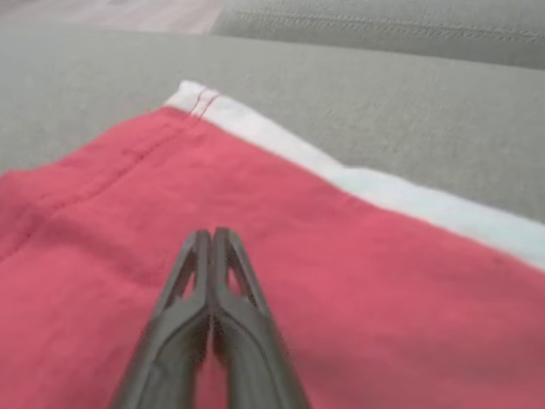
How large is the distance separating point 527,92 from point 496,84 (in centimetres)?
1.6

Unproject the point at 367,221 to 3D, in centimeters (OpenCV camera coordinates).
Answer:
(2.3, 0.4, 11.1)

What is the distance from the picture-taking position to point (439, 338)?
3.52 inches

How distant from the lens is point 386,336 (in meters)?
0.089

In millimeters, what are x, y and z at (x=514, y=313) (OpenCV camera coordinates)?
(48, 22, 93)

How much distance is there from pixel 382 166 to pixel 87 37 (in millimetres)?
303

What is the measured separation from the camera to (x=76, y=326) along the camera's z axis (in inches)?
3.41

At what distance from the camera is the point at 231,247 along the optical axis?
0.305ft

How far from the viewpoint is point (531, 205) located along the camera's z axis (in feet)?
0.566

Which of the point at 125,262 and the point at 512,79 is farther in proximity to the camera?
the point at 512,79

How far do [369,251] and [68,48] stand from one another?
13.27 inches

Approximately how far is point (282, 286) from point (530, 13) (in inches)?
18.18

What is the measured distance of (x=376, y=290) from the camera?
3.83 inches

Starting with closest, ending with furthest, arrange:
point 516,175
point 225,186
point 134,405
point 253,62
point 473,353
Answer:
1. point 134,405
2. point 473,353
3. point 225,186
4. point 516,175
5. point 253,62

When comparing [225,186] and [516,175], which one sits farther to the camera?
[516,175]

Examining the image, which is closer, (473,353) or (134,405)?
(134,405)

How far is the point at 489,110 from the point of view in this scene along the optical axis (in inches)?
9.23

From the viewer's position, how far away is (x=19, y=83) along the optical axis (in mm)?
284

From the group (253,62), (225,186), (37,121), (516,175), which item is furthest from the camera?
(253,62)

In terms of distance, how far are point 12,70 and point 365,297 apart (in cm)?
32.8

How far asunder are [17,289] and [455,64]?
286 mm

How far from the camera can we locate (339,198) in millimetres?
117

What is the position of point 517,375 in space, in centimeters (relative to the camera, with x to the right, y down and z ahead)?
(4.5, 3.2, 8.6)
